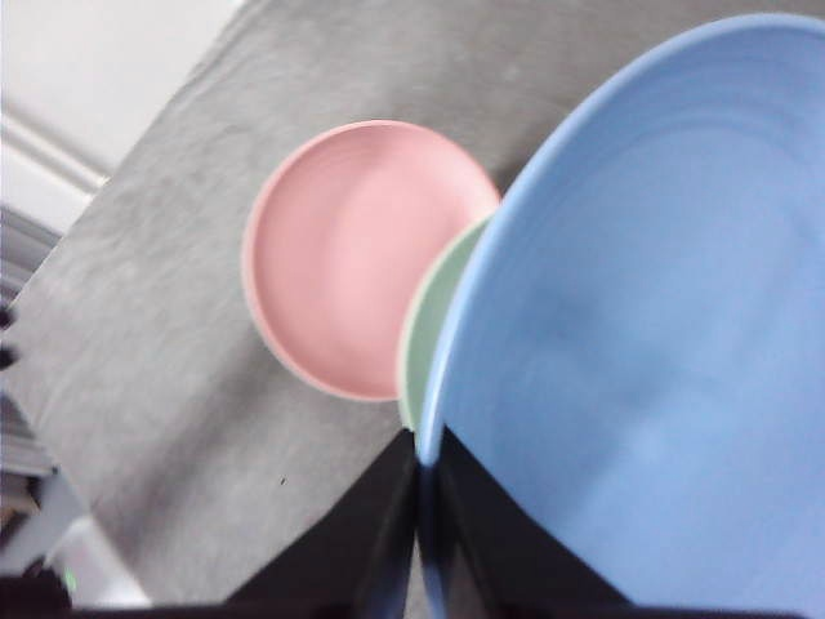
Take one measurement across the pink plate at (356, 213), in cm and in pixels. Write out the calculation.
Physical size ≈ 18.8 cm
Edge pixels: (290, 366), (417, 126)
Apparent size = √((417 − 290)² + (366 − 126)²) = 272 px
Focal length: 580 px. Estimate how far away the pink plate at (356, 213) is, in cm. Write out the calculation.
Depth = focal length × physical size / apparent size = 580 × 18.8 / 272 = 40.1 cm
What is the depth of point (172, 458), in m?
0.541
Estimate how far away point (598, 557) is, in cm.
15.7
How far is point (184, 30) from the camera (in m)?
1.064
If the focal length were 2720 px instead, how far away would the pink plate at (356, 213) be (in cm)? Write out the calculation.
Depth = focal length × physical size / apparent size = 2720 × 18.8 / 272 = 188.0 cm
